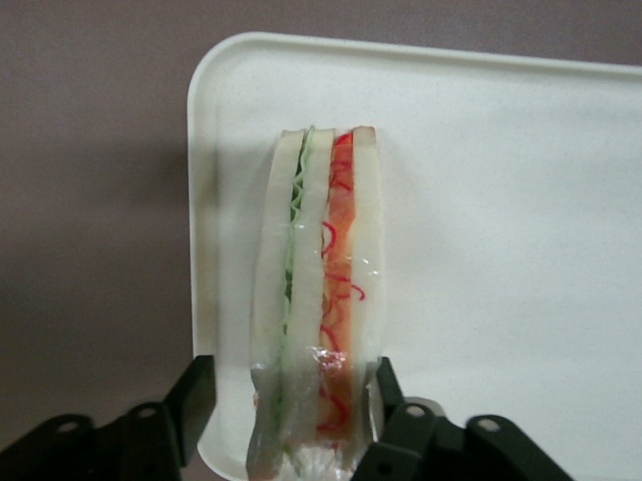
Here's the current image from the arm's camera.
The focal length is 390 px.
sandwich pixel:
(319,291)
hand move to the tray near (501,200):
right 106 mm, up 68 mm and forward 53 mm
